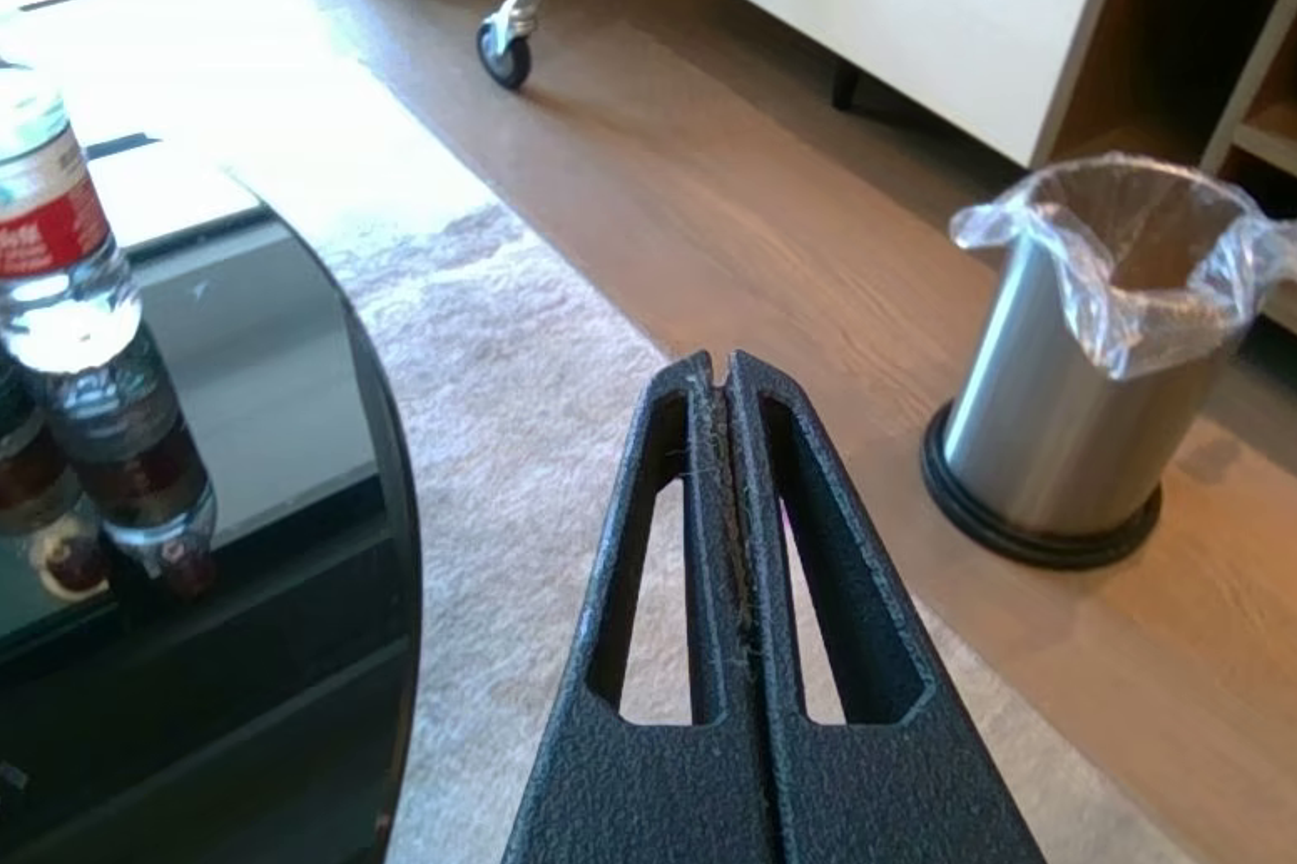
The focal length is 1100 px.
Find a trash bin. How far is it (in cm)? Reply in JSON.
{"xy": [1149, 263], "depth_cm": 95.7}
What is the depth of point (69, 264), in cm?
46.5
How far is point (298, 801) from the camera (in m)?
0.381
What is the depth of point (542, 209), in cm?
140.4
